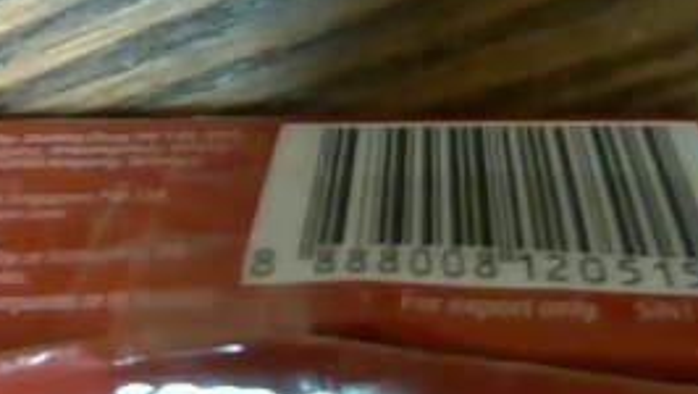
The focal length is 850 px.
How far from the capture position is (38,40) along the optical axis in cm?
7.1

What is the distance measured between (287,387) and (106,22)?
1.42 inches

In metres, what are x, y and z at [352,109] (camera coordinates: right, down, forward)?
(0.000, -0.007, 0.072)

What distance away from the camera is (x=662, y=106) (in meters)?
0.070

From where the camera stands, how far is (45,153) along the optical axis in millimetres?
68

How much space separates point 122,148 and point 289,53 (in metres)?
0.016

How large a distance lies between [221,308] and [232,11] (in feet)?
0.089

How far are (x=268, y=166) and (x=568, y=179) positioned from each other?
22 mm

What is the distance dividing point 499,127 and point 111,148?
0.031m

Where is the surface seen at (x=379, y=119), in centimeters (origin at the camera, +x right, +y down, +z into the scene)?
(0.2, -0.6, 7.1)

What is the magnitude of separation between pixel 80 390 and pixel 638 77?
0.158 ft

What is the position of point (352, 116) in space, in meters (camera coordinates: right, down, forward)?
(0.000, -0.007, 0.072)

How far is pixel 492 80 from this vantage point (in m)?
0.070

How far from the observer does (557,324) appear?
50 mm

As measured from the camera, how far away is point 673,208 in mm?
59

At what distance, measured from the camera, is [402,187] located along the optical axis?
0.062 metres

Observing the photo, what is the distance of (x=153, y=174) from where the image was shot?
0.065m

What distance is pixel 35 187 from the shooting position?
0.064 m
